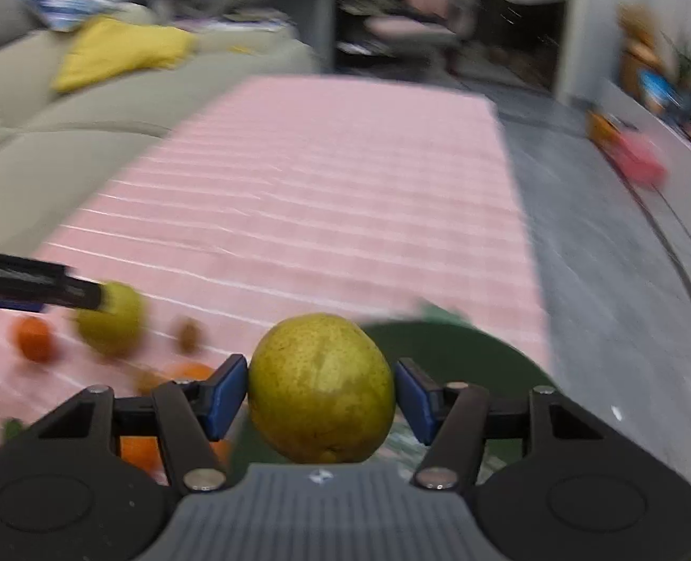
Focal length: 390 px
Input: Estimate, in the real 3D scene, the distance from the surface at (288, 187) to the dark green plate near (461, 347). In centimetres, please.
Output: 34.3
Input: Estimate the distance that separates the surface at (608, 339) and the surface at (465, 212). In centimetres, please.
Output: 66.7
Input: Report the depth value at the surface at (465, 212). In centimetres, please.
Output: 47.6
Input: Tell me how far it is between the surface at (441, 121) and the surface at (292, 108). In centimetres, please.
Output: 29.5
Input: What is the Euclidean distance between the surface at (82, 255) and the surface at (574, 88), in centimetres?
Output: 298.7
Input: I'd like to know which is nearer the camera: the surface at (608, 339) or the dark green plate near (461, 347).
Output: dark green plate near (461, 347)
